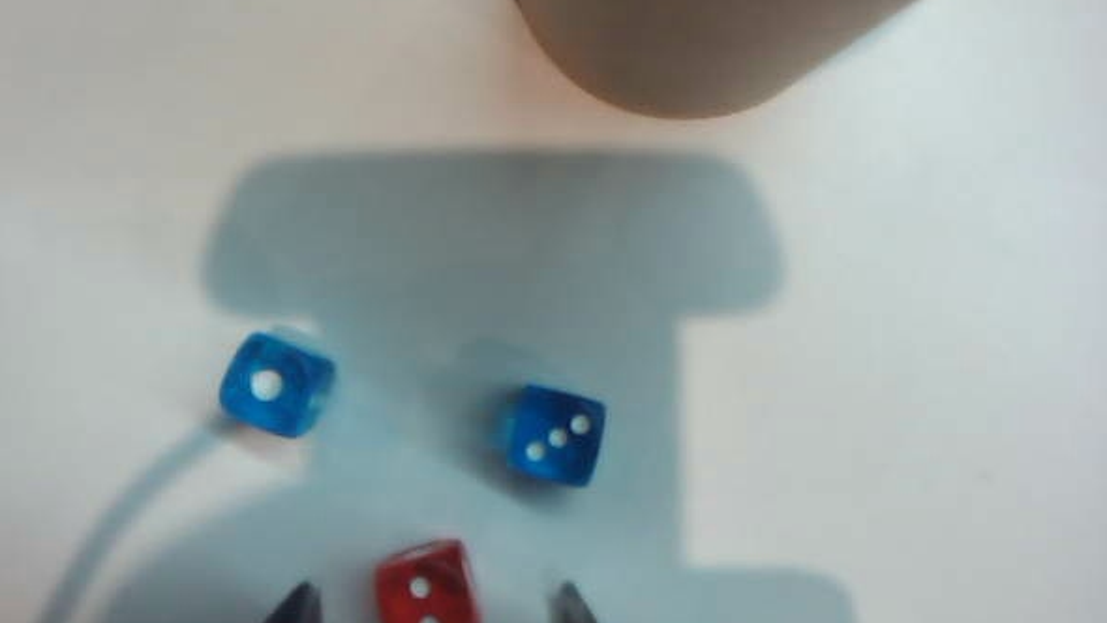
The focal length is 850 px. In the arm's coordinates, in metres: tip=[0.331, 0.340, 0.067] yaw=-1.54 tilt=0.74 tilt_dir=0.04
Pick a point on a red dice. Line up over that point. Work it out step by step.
Red dice: pixel (421, 582)
Where the gripper would land: (456, 550)
Gap right in the image ≈ -0.004 m
Gap up in the image ≈ -0.005 m
Image right, in the arm's axes = (cos(yaw), sin(yaw)) = (cos(-1.54), sin(-1.54)) = (0.031, -1.000)
Image up, in the arm's axes = (-sin(yaw), cos(yaw)) = (1.000, 0.031)
Move = gap right × image right + gap up × image up = -0.004 × (0.031, -1.000) + (-0.005) × (1.000, 0.031) = (-0.005, 0.004) m
Target = tip + move = (0.331, 0.340) + (-0.005, 0.004) = (0.326, 0.344) m
Distance to move = √((-0.005)² + 0.004²) = 0.006 m
Lined up before the move (within 0.02 m)? 0.006 < 0.02, so yes
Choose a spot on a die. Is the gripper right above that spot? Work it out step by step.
Die: pixel (274, 385)
Where the gripper would land: (456, 550)
Gap right in the image ≈ -0.024 m
Gap up in the image ≈ 0.022 m
Image right, in the arm's axes = (cos(yaw), sin(yaw)) = (cos(-1.54), sin(-1.54)) = (0.031, -1.000)
Image up, in the arm's axes = (-sin(yaw), cos(yaw)) = (1.000, 0.031)
Move = gap right × image right + gap up × image up = -0.024 × (0.031, -1.000) + 0.022 × (1.000, 0.031) = (0.021, 0.025) m
Target = tip + move = (0.331, 0.340) + (0.021, 0.025) = (0.352, 0.365) m
Distance to move = √(0.021² + 0.025²) = 0.033 m
Lined up (within 0.02 m)? 0.033 ≥ 0.02, so no
